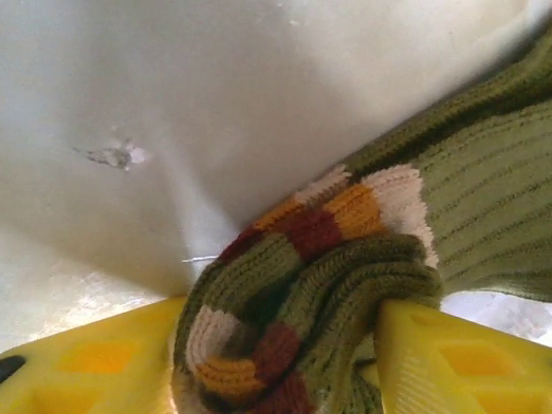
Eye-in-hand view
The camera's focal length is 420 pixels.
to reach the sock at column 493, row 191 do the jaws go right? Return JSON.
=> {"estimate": true}
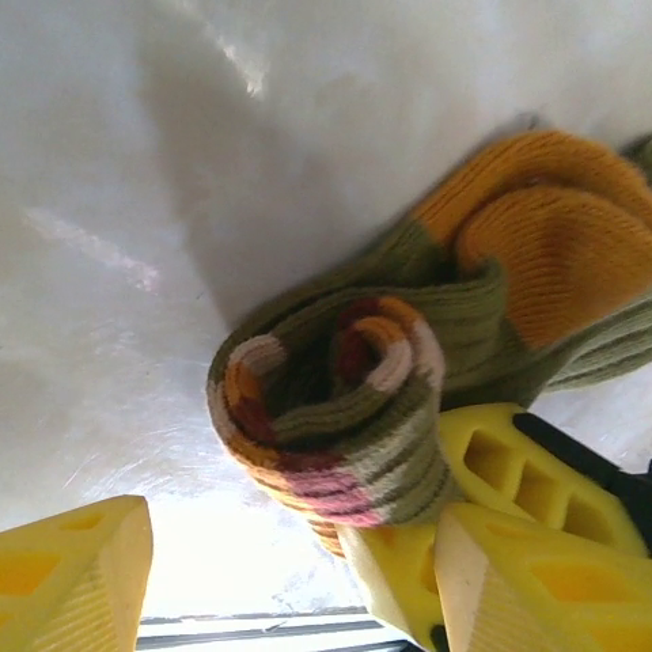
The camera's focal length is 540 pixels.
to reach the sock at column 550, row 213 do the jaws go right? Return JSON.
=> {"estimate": true}
